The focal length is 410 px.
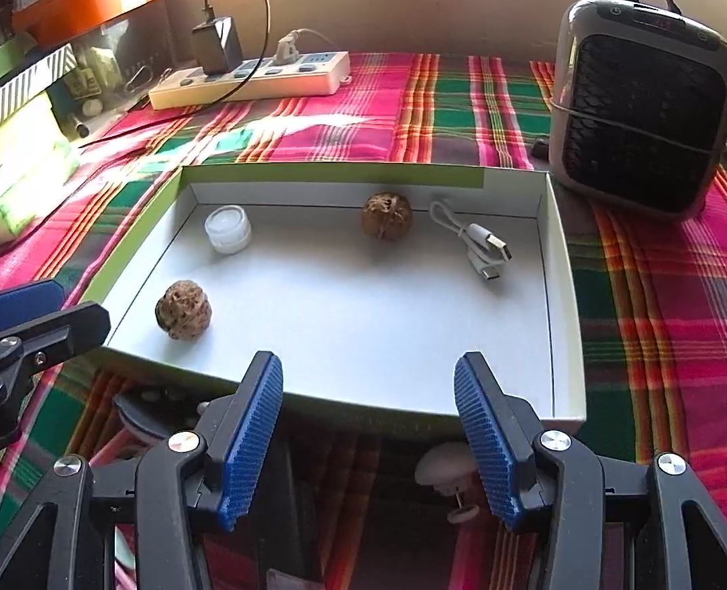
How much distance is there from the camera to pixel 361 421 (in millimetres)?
149

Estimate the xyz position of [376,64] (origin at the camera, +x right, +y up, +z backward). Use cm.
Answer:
(1.6, 27.4, -43.9)

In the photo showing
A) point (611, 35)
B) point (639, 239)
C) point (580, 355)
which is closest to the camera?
point (580, 355)

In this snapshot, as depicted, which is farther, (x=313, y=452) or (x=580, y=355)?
(x=313, y=452)

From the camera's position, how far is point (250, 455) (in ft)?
0.282

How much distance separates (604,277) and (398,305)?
0.118m

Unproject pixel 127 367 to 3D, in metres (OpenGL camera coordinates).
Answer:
(-0.112, -0.037, -0.174)

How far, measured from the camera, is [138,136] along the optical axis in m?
0.398

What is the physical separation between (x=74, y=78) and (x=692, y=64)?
2.459ft

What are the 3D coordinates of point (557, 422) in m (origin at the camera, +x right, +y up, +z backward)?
(0.068, -0.046, -0.129)

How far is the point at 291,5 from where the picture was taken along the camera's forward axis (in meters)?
0.495

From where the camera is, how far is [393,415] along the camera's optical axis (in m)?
0.139

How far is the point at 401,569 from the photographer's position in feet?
0.430

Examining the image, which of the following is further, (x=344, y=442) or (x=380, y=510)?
(x=344, y=442)

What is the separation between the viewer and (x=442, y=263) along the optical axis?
0.222 metres

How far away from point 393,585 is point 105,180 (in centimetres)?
40.7

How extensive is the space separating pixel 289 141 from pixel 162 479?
31.2cm

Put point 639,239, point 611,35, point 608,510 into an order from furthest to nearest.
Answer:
point 639,239, point 611,35, point 608,510

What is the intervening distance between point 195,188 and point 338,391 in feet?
0.606

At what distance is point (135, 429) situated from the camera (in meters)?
0.144

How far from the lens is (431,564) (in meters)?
0.131

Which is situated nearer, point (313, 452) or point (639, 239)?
point (313, 452)

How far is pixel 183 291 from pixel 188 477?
0.456ft
